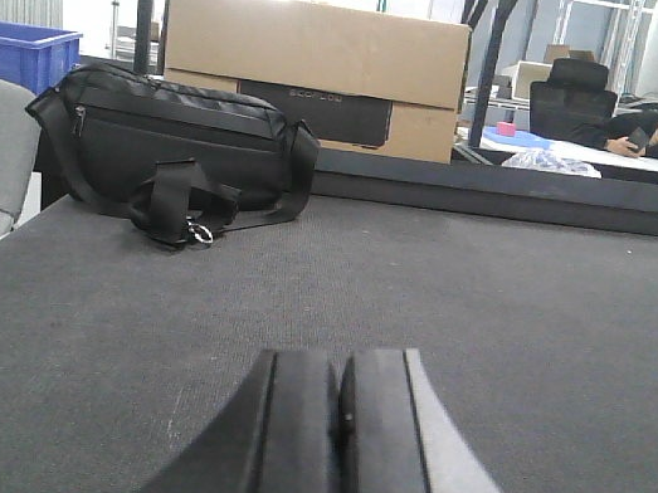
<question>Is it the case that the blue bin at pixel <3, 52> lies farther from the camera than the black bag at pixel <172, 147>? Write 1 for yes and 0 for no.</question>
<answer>1</answer>
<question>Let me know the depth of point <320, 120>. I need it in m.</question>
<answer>approximately 0.924 m</answer>
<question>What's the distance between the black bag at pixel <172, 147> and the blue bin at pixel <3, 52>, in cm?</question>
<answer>approximately 84.6 cm</answer>
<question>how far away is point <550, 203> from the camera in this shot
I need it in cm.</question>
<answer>approximately 96.3 cm</answer>
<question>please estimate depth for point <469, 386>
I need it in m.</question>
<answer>approximately 0.463 m</answer>
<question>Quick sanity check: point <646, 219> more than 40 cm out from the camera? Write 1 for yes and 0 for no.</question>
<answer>1</answer>
